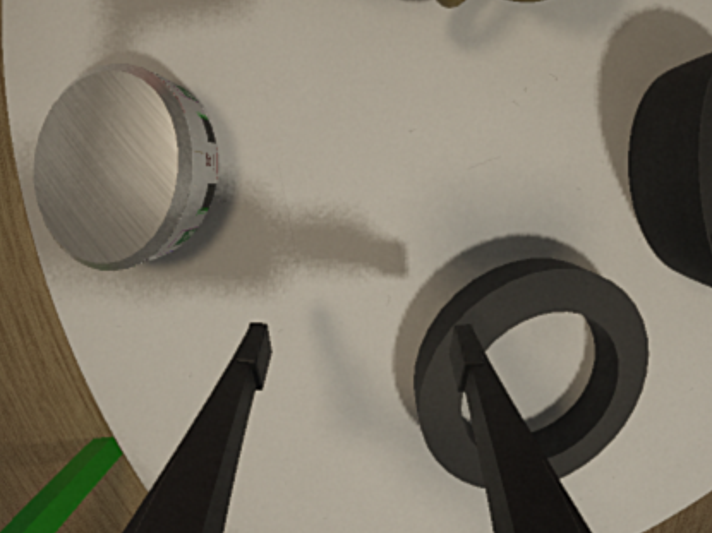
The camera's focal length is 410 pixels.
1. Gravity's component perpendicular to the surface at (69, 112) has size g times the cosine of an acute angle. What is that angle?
~0°
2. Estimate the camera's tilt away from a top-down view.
~12°
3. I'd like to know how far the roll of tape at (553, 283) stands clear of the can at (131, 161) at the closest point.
~10.9 cm
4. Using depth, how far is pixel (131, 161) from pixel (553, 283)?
~16.9 cm
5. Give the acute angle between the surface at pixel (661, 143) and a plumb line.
~1°
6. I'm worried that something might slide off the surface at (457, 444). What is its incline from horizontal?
~0°
